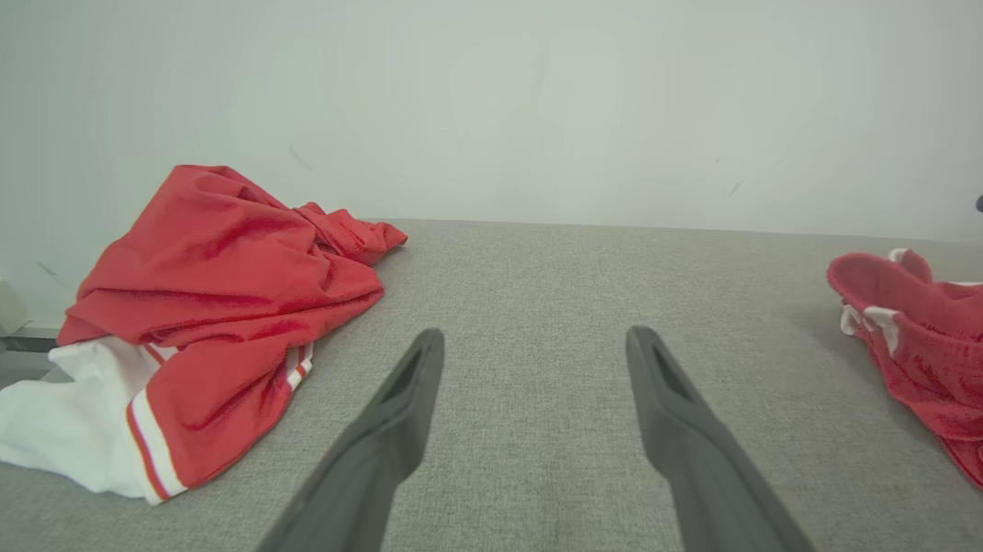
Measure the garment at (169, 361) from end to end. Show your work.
Physical span ≈ 18.7 cm
Endpoints: (72, 478), (296, 209)
Span in pixels = sqrt((296 - 72)^2 + (478 - 209)^2) = 350 px
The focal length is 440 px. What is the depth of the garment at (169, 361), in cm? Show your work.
Distance = focal length * physical span / span in pixels = 440 * 18.7 / 350 = 23.5 cm
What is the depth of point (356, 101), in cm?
52.2
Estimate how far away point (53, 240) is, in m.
0.609
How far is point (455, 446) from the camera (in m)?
0.210
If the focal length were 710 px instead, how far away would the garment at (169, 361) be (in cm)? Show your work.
Distance = focal length * physical span / span in pixels = 710 * 18.7 / 350 = 37.9 cm
